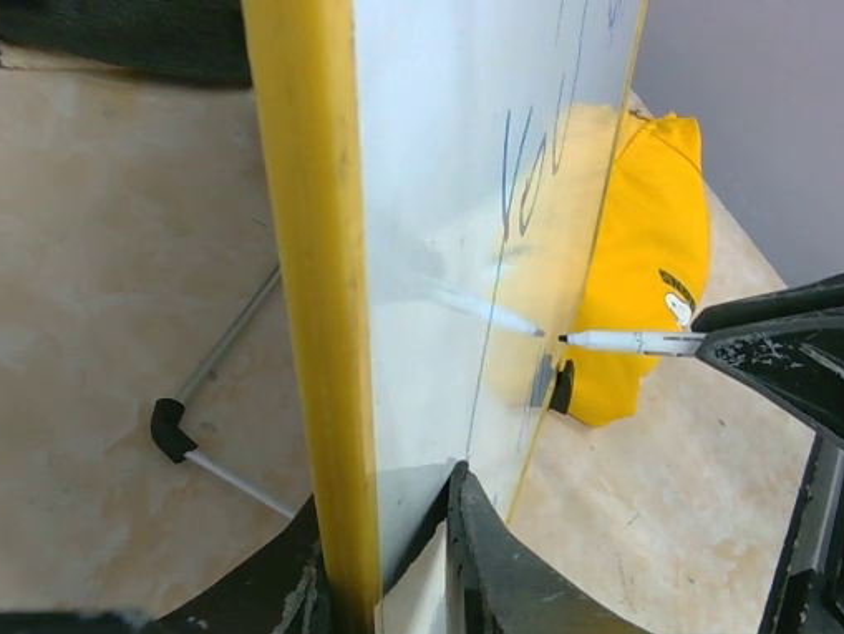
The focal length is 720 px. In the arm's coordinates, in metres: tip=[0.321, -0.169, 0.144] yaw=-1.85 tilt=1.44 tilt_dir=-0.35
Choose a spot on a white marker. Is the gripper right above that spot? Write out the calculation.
White marker: at (675, 344)
Spot straight below the gripper: (397, 491)
Error right in the image ≈ 0.141 m
Error up in the image ≈ 0.105 m
Image right, in the arm's axes = (cos(yaw), sin(yaw)) = (cos(-1.85), sin(-1.85)) = (-0.276, -0.961)
Image up, in the arm's axes = (-sin(yaw), cos(yaw)) = (0.961, -0.276)
Move = error right × image right + error up × image up = 0.141 × (-0.276, -0.961) + 0.105 × (0.961, -0.276) = (0.062, -0.164) m
New position = tip + move = (0.321, -0.169) + (0.062, -0.164) = (0.383, -0.333) m
Distance to move = √(0.062² + (-0.164)²) = 0.175 m
Lined up (within 0.02 m)? 0.175 ≥ 0.02, so no
